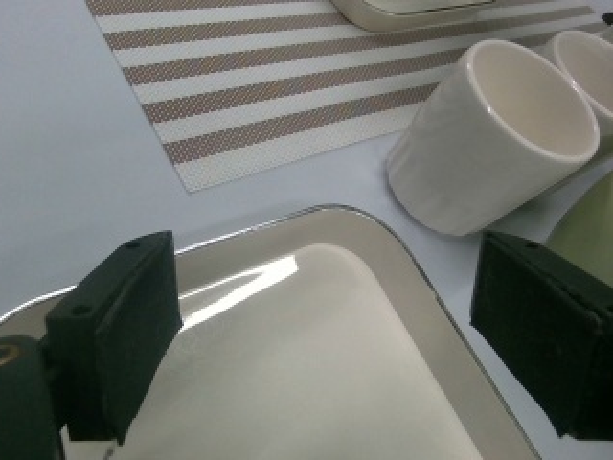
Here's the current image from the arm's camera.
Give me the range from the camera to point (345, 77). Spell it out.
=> twenty-four centimetres
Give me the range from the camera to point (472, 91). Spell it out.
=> fifteen centimetres
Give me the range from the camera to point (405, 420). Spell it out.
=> sixteen centimetres
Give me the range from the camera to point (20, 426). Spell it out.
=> five centimetres
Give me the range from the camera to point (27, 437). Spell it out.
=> five centimetres
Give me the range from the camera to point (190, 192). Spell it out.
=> seventeen centimetres
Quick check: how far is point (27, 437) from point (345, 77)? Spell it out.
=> twenty-three centimetres
